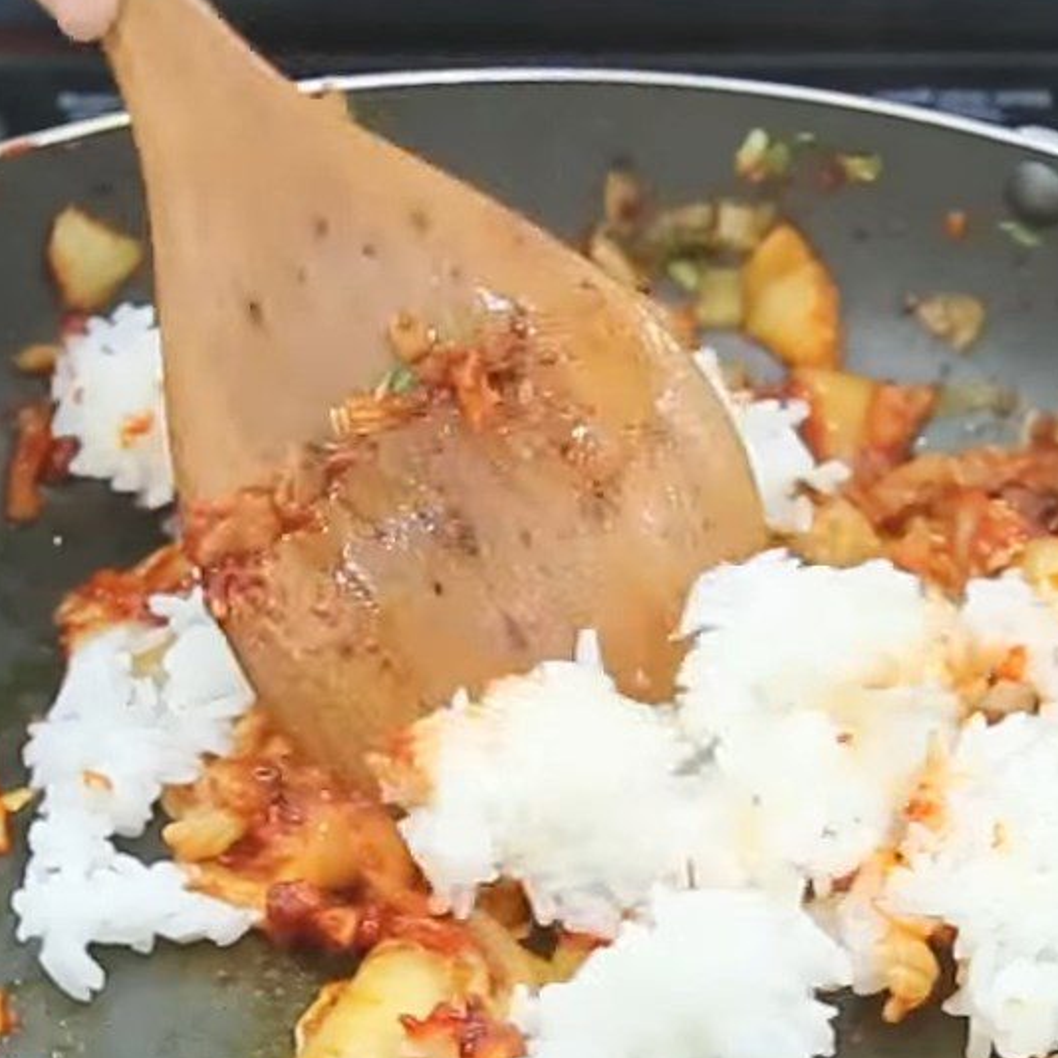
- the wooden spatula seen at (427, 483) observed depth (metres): 0.471
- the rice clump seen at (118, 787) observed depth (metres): 0.481
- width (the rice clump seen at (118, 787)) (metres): 0.033
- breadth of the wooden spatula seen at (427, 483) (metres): 0.061
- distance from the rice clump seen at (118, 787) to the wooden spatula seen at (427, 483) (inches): 2.1
